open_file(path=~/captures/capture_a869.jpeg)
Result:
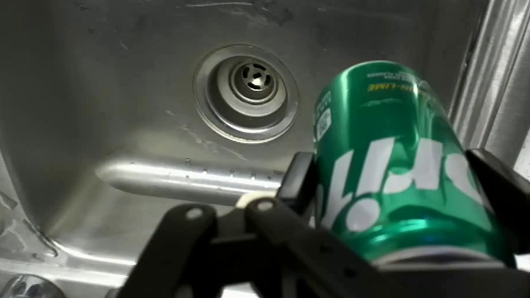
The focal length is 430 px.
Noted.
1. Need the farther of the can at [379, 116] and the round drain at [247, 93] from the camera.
The round drain is the more distant one.
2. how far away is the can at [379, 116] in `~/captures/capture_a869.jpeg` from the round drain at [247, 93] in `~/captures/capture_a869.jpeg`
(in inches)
About 13.6 in.
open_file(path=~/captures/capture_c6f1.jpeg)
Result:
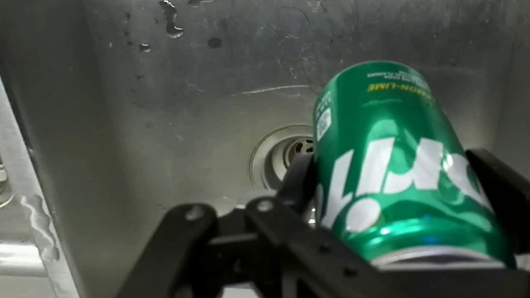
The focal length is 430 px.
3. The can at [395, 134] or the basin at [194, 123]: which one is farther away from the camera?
I'd go with the basin.
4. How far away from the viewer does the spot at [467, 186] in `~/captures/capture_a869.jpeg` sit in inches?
5.0 in from the camera.
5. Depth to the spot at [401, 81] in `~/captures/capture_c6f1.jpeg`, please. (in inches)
Maybe 6.3 in.
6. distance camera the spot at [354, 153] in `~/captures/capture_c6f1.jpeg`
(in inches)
Approximately 5.4 in.
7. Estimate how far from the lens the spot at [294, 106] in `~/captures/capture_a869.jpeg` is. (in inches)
About 18.0 in from the camera.
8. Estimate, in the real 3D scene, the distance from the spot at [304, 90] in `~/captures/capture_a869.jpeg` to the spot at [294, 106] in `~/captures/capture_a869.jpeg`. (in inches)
approx 0.9 in
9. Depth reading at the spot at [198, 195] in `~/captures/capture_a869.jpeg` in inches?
Looks like 19.9 in.
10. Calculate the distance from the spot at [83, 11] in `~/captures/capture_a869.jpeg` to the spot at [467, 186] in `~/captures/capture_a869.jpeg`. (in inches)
Around 16.2 in, point to point.
